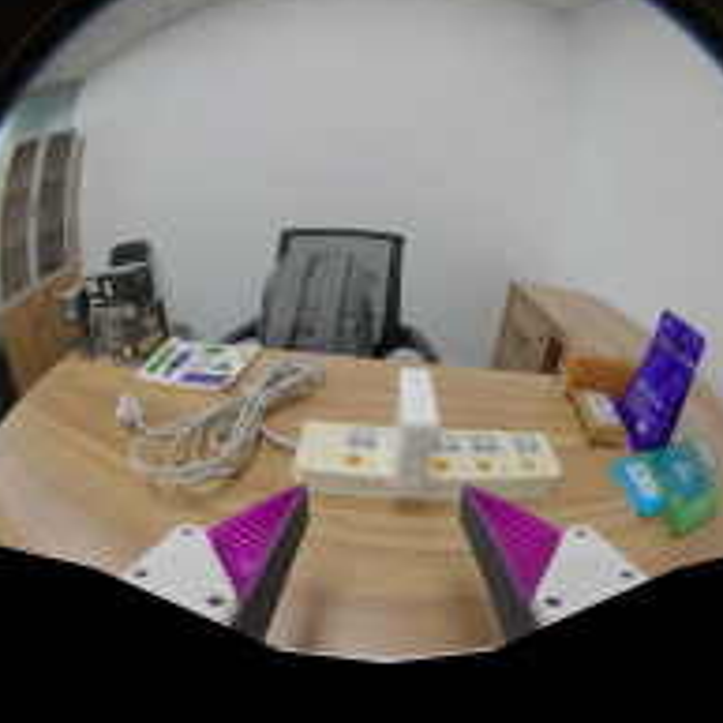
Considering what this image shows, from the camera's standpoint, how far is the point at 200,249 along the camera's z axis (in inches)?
59.99

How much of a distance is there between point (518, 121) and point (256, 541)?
5.750ft

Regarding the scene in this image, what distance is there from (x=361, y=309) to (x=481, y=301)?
0.898m

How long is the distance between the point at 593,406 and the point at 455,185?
1292mm

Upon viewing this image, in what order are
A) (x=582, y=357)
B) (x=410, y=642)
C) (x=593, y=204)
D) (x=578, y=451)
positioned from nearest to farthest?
1. (x=410, y=642)
2. (x=578, y=451)
3. (x=582, y=357)
4. (x=593, y=204)

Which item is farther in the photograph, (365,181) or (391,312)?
(365,181)

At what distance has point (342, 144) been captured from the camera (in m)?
1.254

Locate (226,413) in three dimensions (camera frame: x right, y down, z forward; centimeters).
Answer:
(-15.3, 5.8, 34.5)

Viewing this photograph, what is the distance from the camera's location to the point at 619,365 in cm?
40.3

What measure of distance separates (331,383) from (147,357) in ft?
1.082

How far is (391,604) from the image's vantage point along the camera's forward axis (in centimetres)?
19.5

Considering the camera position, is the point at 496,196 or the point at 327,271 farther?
the point at 496,196

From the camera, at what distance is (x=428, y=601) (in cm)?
19.7

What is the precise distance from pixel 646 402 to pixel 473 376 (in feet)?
0.933

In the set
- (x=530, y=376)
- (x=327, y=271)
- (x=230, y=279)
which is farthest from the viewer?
(x=230, y=279)

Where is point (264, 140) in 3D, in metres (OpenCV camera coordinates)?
(-0.486, -1.049, 1.247)

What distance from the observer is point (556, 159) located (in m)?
1.165

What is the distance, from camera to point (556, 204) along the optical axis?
1285 mm

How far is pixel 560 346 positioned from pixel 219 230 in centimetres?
158.2

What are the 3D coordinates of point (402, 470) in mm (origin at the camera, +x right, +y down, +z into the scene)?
(32, 86, 248)

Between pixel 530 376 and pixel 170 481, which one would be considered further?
pixel 530 376

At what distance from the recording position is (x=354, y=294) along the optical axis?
3.020ft

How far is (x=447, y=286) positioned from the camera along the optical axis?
1.556 metres
